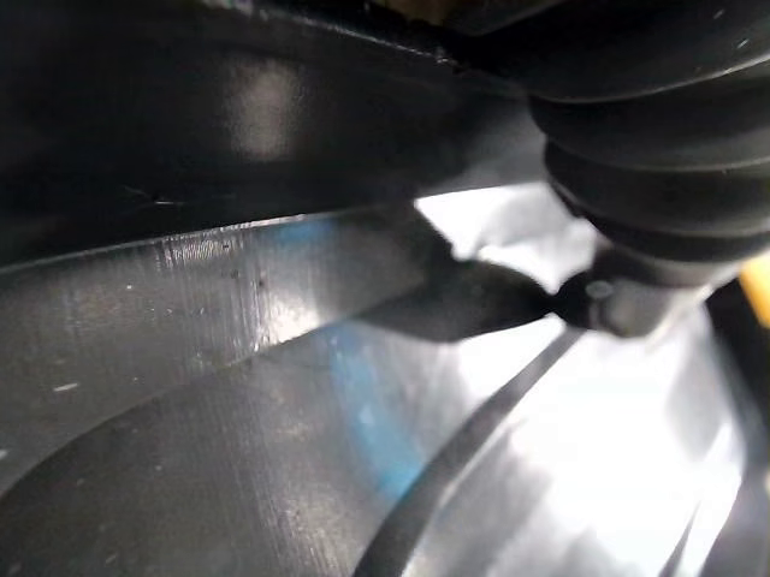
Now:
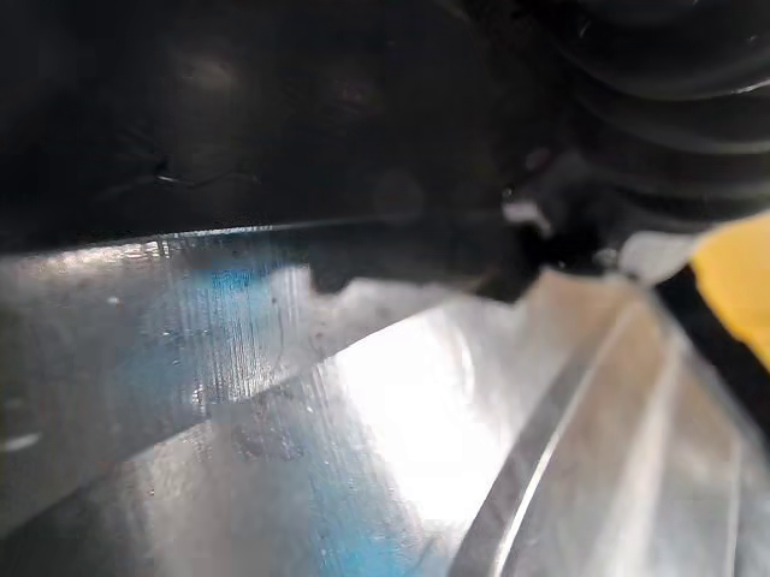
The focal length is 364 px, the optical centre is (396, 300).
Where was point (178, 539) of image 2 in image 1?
out of view
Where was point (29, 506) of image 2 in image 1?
on the gripper
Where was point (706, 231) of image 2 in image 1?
on the gripper
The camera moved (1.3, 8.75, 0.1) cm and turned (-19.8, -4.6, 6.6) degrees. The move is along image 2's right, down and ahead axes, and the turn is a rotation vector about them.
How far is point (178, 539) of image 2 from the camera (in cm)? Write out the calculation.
Match in image 1: out of view, so can't triangulate
Depth by eye ~ 4.2 cm
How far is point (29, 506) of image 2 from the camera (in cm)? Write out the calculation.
Match in image 1: it moves with the camera, so can't triangulate
Depth by eye ~ 3.6 cm
